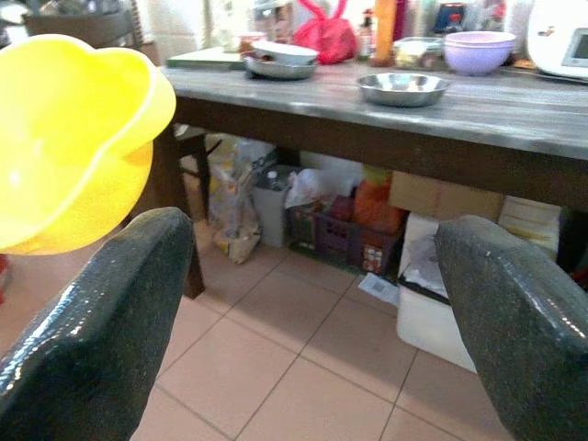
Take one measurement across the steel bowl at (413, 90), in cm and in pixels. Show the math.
Real size ≈ 13.4 cm
Edges: (361, 90), (446, 90)
Size in pixels = 446 - 361 = 85 px
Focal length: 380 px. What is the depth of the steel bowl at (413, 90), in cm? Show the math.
Depth = focal length * real size / size in pixels = 380 * 13.4 / 85 = 59.9 cm
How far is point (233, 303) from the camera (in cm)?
124.5
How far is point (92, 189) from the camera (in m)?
0.139
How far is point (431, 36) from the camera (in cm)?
108.0
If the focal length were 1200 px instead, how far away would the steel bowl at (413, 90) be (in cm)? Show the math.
Depth = focal length * real size / size in pixels = 1200 * 13.4 / 85 = 189.2 cm
